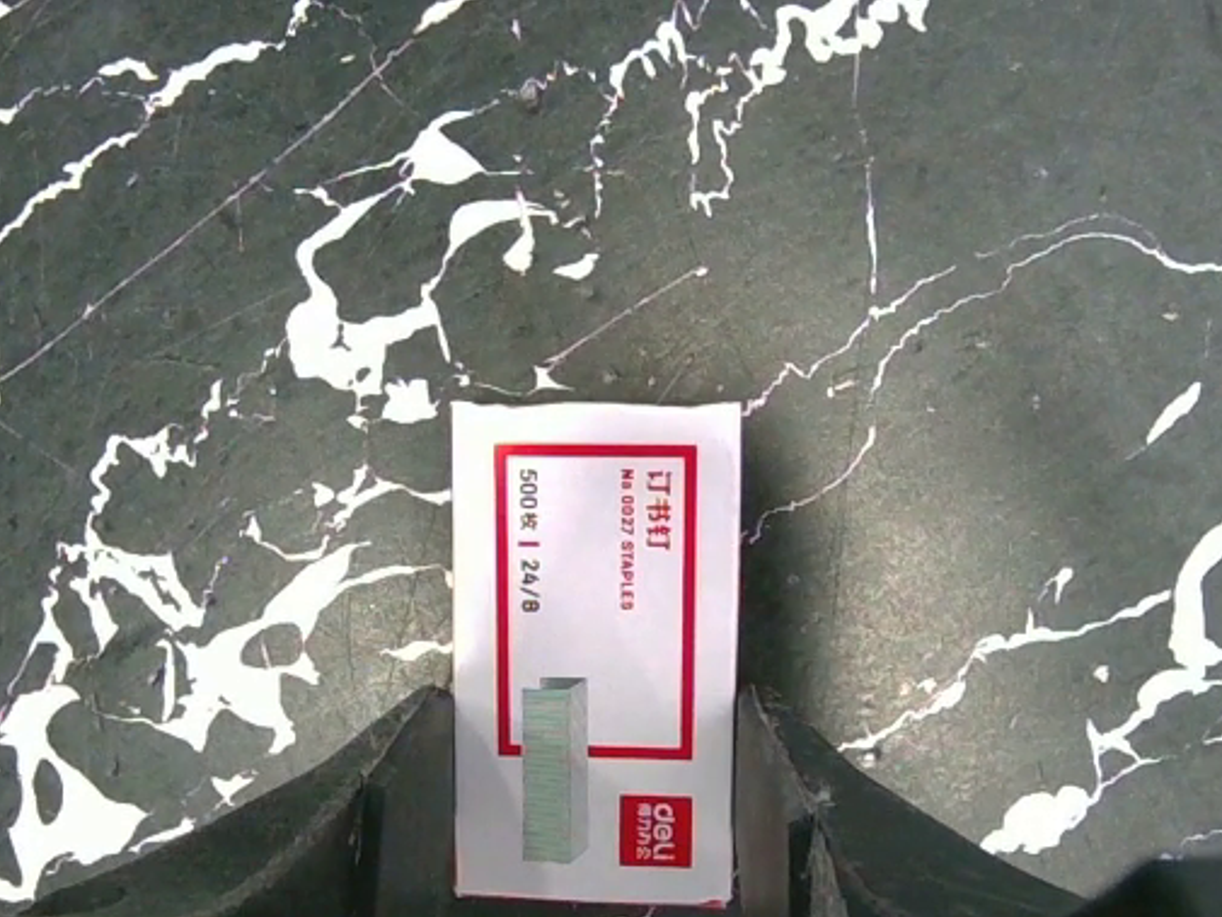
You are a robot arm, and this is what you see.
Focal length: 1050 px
> Measure the width of the red-and-white box from the image. Tell me briefly.
I'd say 1.5 in.
